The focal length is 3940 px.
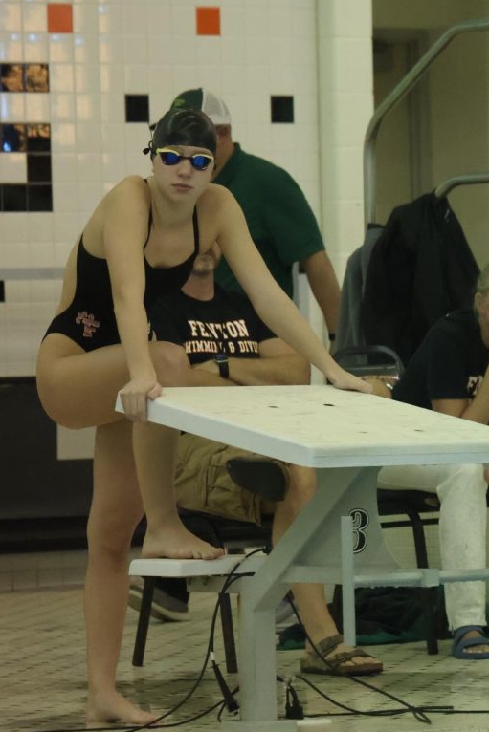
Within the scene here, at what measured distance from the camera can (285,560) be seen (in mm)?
9375

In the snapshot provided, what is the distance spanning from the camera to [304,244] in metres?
13.3

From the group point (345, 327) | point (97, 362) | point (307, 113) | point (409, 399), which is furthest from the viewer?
point (307, 113)

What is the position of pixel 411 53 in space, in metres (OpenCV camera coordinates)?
(0.96, -1.80, 22.69)

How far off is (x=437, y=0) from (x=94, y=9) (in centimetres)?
464

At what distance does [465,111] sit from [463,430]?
43.6ft

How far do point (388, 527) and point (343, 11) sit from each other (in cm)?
537

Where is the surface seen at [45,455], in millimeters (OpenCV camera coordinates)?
(-858, 386, 16979)

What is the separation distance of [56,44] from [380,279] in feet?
9.98

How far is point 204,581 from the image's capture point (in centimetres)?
1179

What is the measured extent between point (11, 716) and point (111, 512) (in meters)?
0.66

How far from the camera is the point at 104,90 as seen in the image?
1746 centimetres

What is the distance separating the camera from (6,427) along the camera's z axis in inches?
665

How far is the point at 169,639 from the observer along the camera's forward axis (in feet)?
44.1

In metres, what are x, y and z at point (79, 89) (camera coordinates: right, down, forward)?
(-0.73, -1.22, 17.40)

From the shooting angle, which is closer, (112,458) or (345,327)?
(112,458)

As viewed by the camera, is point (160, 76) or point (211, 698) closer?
point (211, 698)

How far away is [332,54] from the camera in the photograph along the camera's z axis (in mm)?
18105

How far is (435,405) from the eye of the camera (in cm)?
1234

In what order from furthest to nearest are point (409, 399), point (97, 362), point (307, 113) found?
point (307, 113) → point (409, 399) → point (97, 362)

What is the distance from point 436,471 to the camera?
12167mm

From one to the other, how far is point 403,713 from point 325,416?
1.12m

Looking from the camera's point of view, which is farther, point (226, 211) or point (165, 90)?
point (165, 90)
